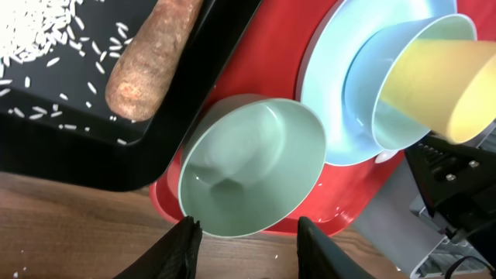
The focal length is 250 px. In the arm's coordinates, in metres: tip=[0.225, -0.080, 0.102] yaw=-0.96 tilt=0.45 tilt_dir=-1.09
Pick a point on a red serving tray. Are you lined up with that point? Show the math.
Red serving tray: pixel (262, 68)
Where the gripper would land: (197, 145)
Offset right in the image ≈ 0.065 m
Offset up in the image ≈ 0.029 m
Image right, in the arm's axes = (cos(yaw), sin(yaw)) = (cos(-0.96), sin(-0.96)) = (0.574, -0.819)
Image up, in the arm's axes = (-sin(yaw), cos(yaw)) = (0.819, 0.574)
Move = offset right × image right + offset up × image up = 0.065 × (0.574, -0.819) + 0.029 × (0.819, 0.574) = (0.061, -0.037) m
Target = tip + move = (0.225, -0.080) + (0.061, -0.037) = (0.286, -0.117) m
Distance to move = √(0.061² + (-0.037)²) = 0.071 m
Lined up (within 0.02 m)? 0.071 ≥ 0.02, so no
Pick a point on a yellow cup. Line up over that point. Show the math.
Yellow cup: pixel (439, 86)
Where the gripper would land: (197, 145)
Offset right in the image ≈ 0.166 m
Offset up in the image ≈ 0.025 m
Image right, in the arm's axes = (cos(yaw), sin(yaw)) = (cos(-0.96), sin(-0.96)) = (0.574, -0.819)
Image up, in the arm's axes = (-sin(yaw), cos(yaw)) = (0.819, 0.574)
Move = offset right × image right + offset up × image up = 0.166 × (0.574, -0.819) + 0.025 × (0.819, 0.574) = (0.116, -0.122) m
Target = tip + move = (0.225, -0.080) + (0.116, -0.122) = (0.341, -0.202) m
Distance to move = √(0.116² + (-0.122)²) = 0.168 m
Lined up before the move (within 0.02 m)? 0.168 ≥ 0.02, so no
